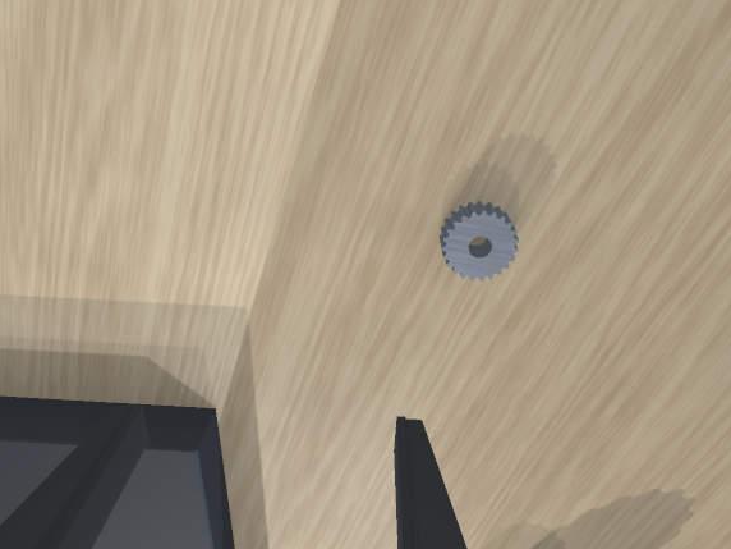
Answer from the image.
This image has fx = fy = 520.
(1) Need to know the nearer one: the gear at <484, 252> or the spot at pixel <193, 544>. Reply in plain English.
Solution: Pretty sure it's the gear at <484, 252>.
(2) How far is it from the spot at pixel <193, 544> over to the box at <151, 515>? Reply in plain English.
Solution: They're about 0.025 metres apart.
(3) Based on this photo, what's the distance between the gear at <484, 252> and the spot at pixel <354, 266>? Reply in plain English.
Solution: They're about 0.048 metres apart.
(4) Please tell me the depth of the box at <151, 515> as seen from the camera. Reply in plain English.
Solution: About 0.228 metres.
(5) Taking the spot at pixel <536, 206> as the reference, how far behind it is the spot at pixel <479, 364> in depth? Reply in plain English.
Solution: Just about 0.032 metres.
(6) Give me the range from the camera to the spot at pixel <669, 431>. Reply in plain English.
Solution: About 0.226 metres from the camera.
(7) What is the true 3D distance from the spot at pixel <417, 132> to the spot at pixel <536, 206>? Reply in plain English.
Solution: Straight line: 0.049 metres.
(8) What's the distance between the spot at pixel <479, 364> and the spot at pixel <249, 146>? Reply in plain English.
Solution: The distance is about 0.124 metres.
